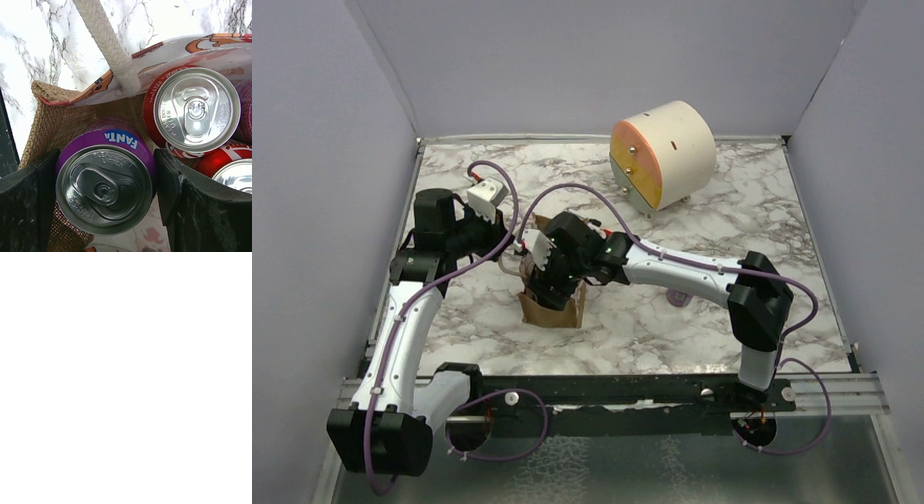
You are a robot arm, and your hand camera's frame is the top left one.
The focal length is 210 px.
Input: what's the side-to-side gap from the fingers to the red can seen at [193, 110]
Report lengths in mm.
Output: right by 55
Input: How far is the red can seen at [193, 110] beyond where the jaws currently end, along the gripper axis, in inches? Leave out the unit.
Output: 0.4
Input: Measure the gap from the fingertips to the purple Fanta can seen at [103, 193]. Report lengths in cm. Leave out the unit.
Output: 3.9
